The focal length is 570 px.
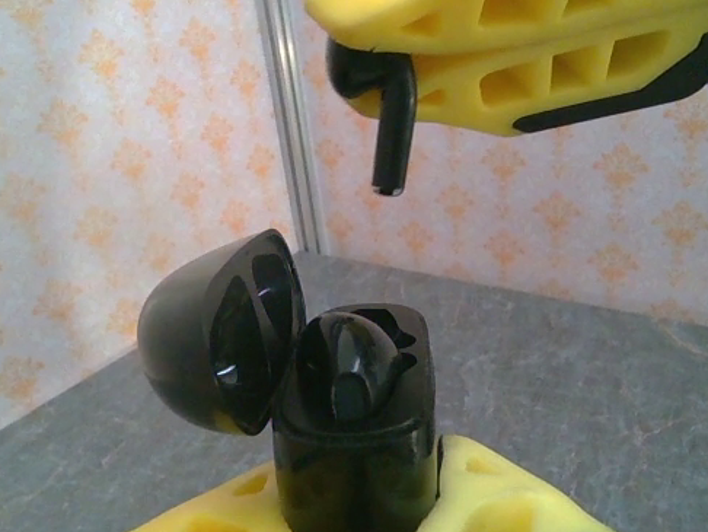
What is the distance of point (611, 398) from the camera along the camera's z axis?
21.20 inches

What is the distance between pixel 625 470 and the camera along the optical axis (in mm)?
459

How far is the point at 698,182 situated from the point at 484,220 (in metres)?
0.262

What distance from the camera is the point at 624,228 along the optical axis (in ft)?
2.262

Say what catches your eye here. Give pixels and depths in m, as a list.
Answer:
- black earbud (394, 123): 0.098 m
- black case (360, 414): 0.067 m

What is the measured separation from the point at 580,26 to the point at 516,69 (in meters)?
0.015

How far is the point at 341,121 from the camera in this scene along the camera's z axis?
2.849 feet

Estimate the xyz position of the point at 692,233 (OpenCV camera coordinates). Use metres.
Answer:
(0.385, -0.037, 0.648)

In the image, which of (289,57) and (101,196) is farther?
(289,57)

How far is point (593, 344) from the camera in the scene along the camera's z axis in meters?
0.621

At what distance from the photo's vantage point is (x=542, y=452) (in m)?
0.488

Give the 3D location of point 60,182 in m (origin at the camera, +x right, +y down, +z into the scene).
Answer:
(-0.332, -0.094, 0.643)

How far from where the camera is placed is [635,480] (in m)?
0.449

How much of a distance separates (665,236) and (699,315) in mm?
106

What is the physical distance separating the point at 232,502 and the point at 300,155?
2.846 ft

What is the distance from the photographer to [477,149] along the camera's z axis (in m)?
0.760

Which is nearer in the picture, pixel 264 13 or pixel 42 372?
pixel 42 372

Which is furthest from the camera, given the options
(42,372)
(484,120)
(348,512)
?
(42,372)
